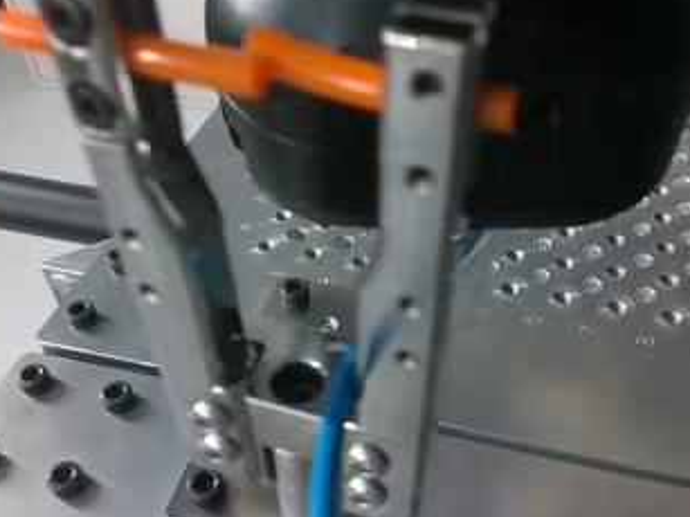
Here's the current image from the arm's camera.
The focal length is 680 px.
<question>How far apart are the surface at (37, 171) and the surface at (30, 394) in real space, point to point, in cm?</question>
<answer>137.4</answer>
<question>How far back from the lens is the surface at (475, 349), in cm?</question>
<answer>24.0</answer>
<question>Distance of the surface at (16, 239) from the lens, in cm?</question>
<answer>134.1</answer>
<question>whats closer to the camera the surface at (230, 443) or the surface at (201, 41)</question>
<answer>surface at (230, 443)</answer>
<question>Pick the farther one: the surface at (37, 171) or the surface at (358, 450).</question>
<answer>surface at (37, 171)</answer>
